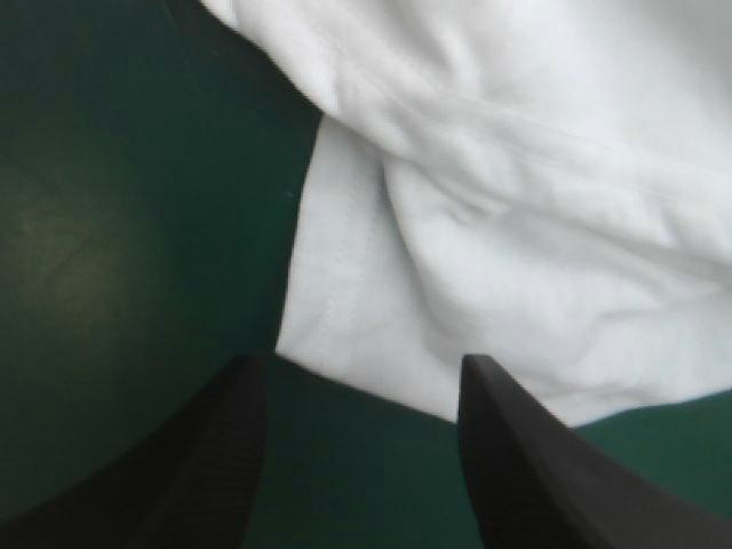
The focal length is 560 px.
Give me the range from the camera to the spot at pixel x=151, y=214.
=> 14.3 cm
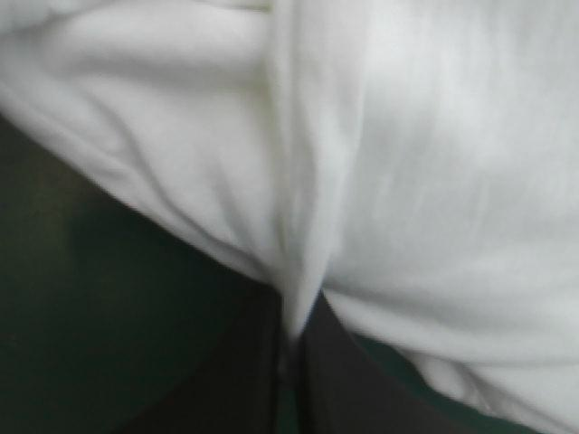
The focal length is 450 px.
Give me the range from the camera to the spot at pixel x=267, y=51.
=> 9.0 cm
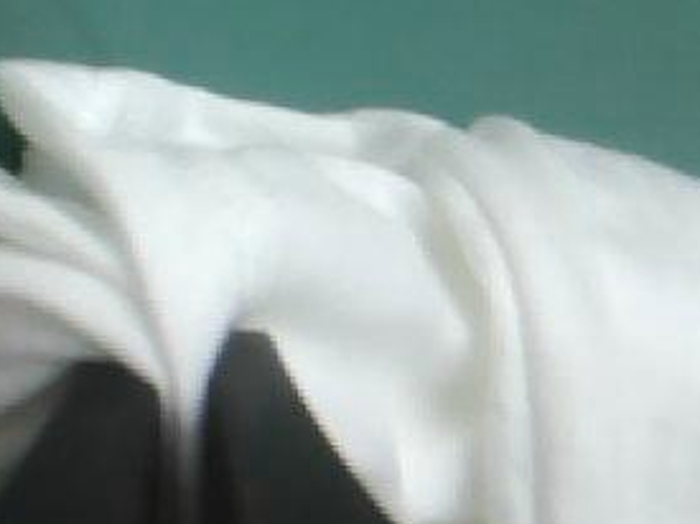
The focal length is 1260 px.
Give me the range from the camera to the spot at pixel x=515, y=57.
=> 20.1 cm
